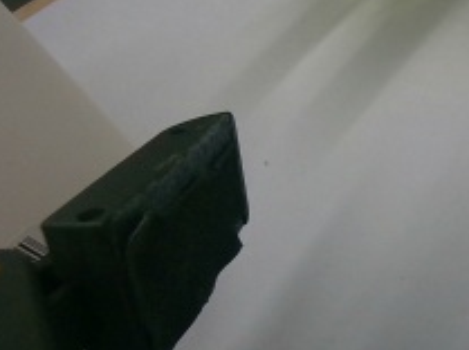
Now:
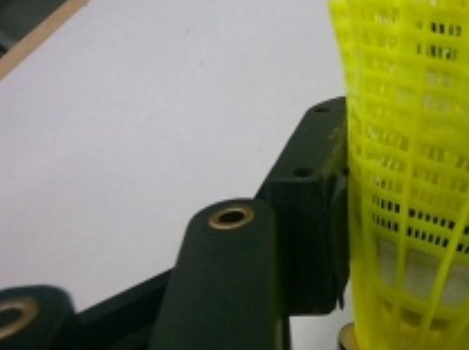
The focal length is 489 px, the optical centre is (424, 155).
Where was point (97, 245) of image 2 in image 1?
[171, 84]
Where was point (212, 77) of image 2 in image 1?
out of view
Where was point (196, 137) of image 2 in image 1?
[248, 22]
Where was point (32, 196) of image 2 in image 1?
[104, 64]
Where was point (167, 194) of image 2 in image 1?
[227, 52]
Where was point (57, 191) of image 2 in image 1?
[127, 60]
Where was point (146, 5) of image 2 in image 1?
out of view
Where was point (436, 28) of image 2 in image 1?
out of view
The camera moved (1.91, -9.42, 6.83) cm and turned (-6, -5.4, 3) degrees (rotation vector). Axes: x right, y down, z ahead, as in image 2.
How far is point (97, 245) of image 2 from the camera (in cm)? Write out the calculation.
Same point in image 1: (171, 84)
Lens distortion: small
Corrected for the turn = (171, 84) rotated by (6, 5.4, -3) degrees = (218, 47)
Parallax in y = 47 - 245 = -198 px
Pixels from centre = 47 - 155 = -108 px
Depth = (focal length * move down - pixels from centre * move ahead) / parallax = (489 * (-9.42) - (-108) * 6.83) / (-198) = (-4606.38 - (-737.64)) / (-198) = -3868.74 / (-198) = 19.5 cm
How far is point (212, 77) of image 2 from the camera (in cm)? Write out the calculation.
Same point in image 1: out of view, so can't triangulate
Depth: about 23.4 cm
